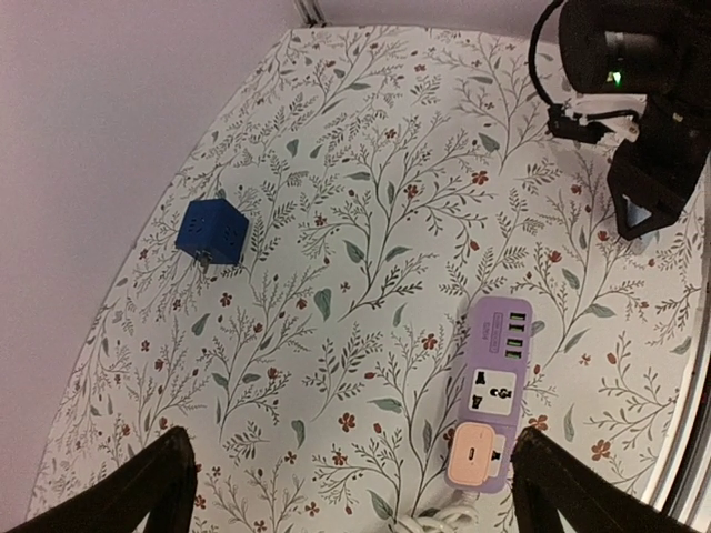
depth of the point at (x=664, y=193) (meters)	0.200
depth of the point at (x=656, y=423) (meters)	0.232
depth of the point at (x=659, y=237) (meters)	0.290
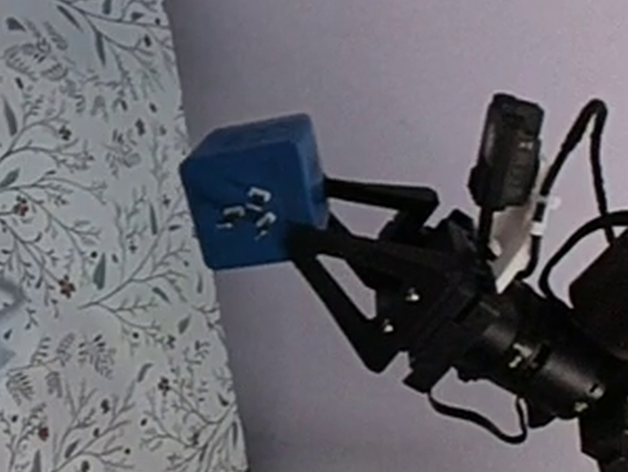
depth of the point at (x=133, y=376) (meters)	0.602
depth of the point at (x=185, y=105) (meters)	0.849
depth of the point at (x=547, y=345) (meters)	0.377
